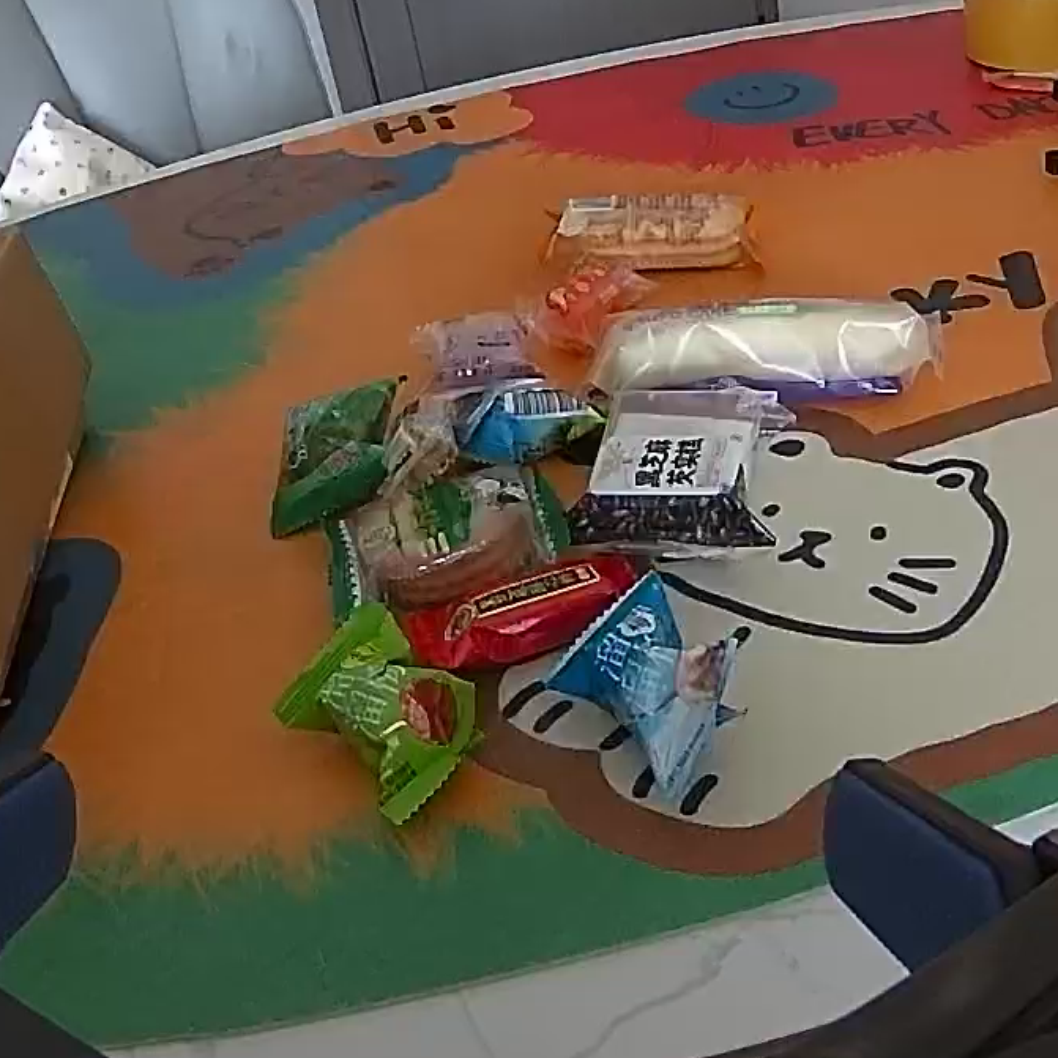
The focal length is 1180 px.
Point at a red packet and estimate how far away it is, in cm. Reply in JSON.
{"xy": [521, 614], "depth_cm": 34.6}
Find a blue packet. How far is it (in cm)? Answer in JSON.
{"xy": [644, 686], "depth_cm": 30.3}
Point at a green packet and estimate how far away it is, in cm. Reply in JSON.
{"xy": [385, 711], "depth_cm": 31.9}
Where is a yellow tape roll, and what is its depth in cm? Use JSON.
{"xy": [1016, 19], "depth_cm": 62.7}
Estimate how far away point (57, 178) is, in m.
1.047
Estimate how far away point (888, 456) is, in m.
0.396
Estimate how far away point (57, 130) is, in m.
1.053
